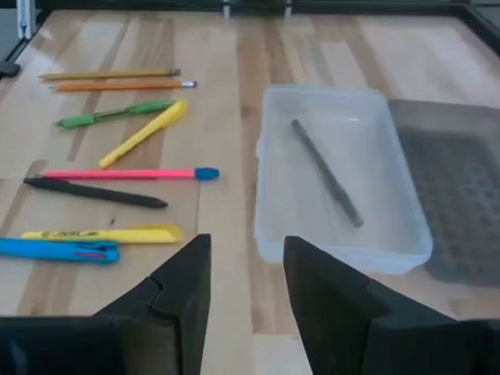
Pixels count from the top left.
Q1. I need the offset from my fingertips to the green pen at (156, 105) along my own left/right, up/down and forward/back axes. I need it in centimetres. A rough figure will do. Reply in plain English.
A1. 8 cm to the left, 1 cm up and 32 cm forward, gripper frame.

Q2. How far laterally do the gripper fingers have to travel to be aligned with the pink highlighter at (200, 173), in centimetres? A rough figure will do. Tell me briefly.
A2. Should be 3 cm to the left.

Q3. Please say distance from gripper finger tip until the black pen at (59, 185). I need it in centimetres. A rough figure will do. Tell me briefly.
A3. 27 cm from the fingertips.

